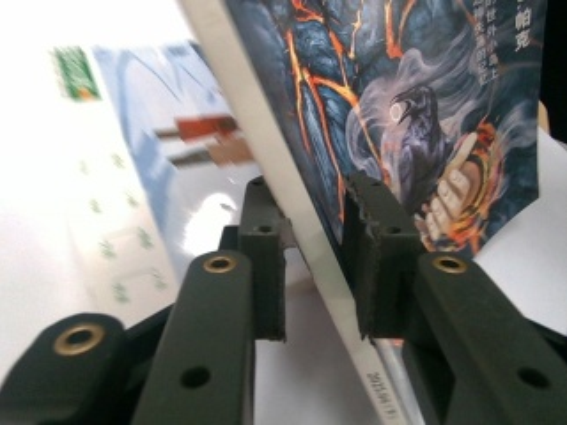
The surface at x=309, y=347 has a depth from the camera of 17.0 cm.
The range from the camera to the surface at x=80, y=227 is 16.1 cm.
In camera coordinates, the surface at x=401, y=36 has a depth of 14.6 cm.
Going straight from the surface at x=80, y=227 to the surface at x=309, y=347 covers 11.0 cm.
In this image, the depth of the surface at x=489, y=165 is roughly 20.3 cm.
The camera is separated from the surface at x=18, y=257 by 16.5 cm.
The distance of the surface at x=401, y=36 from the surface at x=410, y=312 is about 11.1 cm.
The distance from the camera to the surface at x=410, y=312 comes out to 8.3 cm.
